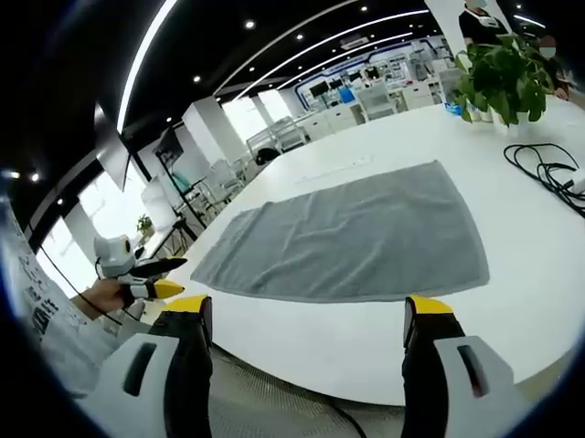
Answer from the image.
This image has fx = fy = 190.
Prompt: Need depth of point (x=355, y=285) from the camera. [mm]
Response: It's 256mm away.

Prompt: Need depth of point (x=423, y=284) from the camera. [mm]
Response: It's 199mm away.

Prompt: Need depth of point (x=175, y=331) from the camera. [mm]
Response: It's 60mm away.

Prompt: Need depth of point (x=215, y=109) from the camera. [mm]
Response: It's 4076mm away.

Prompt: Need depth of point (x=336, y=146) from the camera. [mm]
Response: It's 871mm away.

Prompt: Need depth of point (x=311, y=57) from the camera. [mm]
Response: It's 4835mm away.

